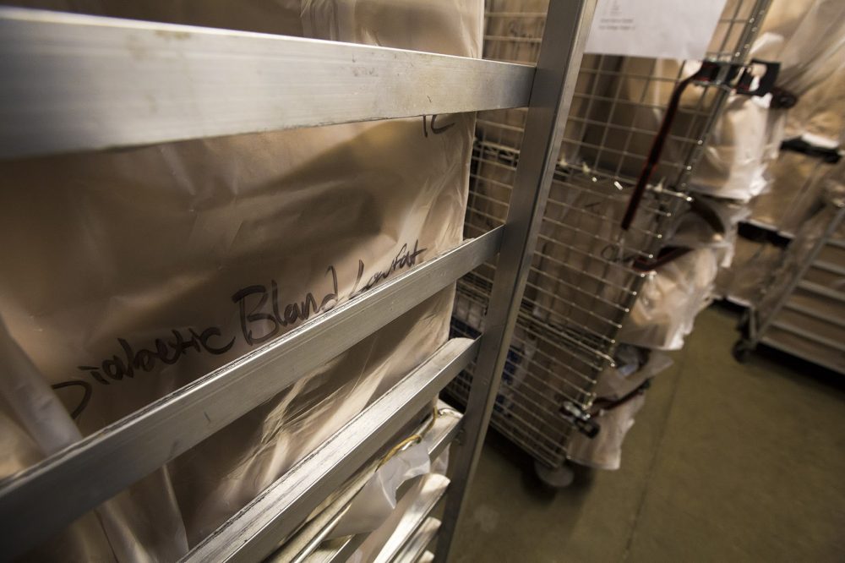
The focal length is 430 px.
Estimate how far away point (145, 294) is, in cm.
37.3
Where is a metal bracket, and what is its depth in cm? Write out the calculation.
Pixel: (738, 76)
Opposite edges: (695, 73), (776, 79)
Size in the image = sqrt((776 - 695)**2 + (79 - 73)**2) = 81 px
Real size ~ 15.0 cm
Distance from the camera = focal length * real size / size in the image = 430 * 15.0 / 81 = 79.6 cm
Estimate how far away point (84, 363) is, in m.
0.361
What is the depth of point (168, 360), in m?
0.402
